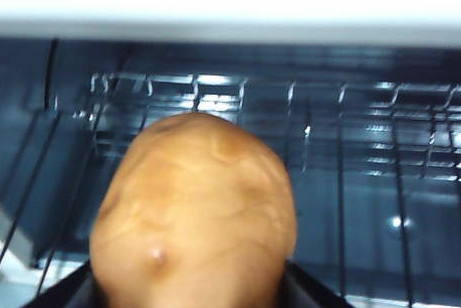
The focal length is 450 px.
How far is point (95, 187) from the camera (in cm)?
25.8
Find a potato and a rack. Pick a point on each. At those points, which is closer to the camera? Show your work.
Potato: pixel (195, 251), depth ≈ 10.4 cm
Rack: pixel (389, 156), depth ≈ 26.0 cm
Compare the depths: 10.4 < 26.0
Closer: potato
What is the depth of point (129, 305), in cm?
10.6
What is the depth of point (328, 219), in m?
0.245
